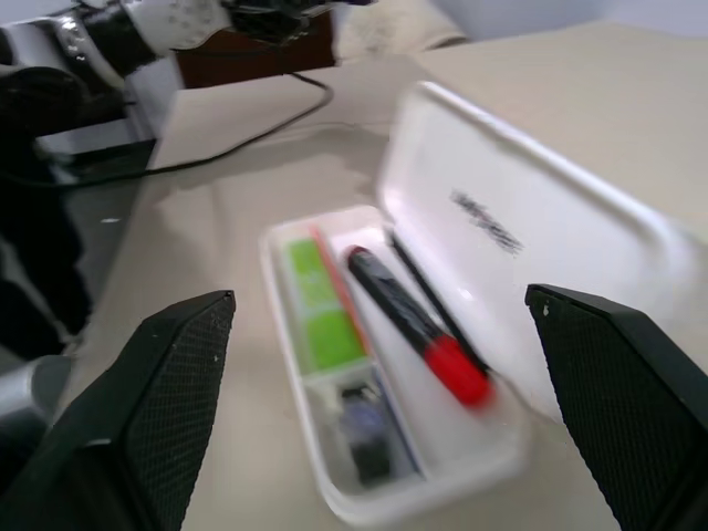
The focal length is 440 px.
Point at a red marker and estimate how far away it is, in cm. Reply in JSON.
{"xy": [466, 381], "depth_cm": 18.9}
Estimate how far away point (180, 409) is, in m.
0.07
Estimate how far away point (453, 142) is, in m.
0.23
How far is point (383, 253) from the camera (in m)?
0.28
